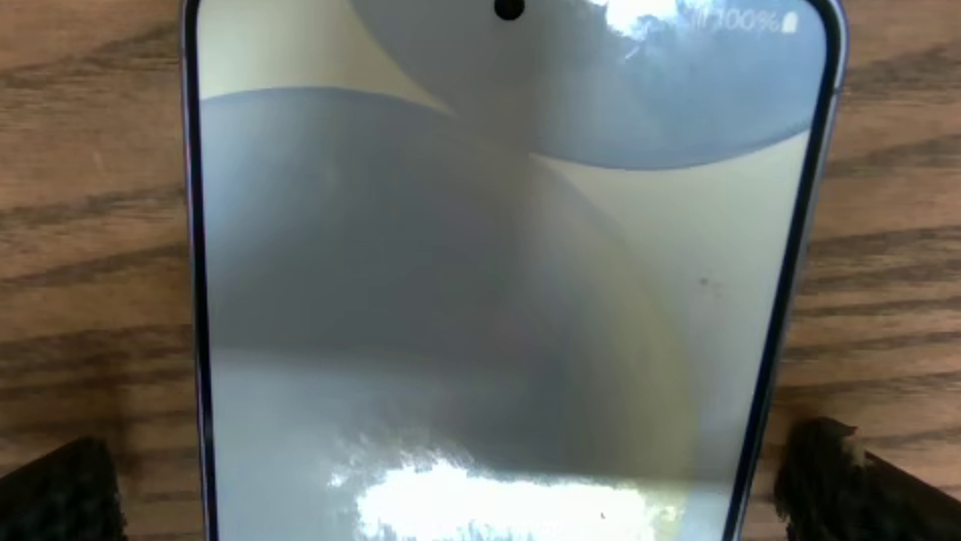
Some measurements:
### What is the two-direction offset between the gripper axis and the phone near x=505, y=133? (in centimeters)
1.0 to the right, then 4.9 up

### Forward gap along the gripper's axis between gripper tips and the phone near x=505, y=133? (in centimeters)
0.7

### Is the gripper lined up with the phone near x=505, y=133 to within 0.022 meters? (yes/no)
no

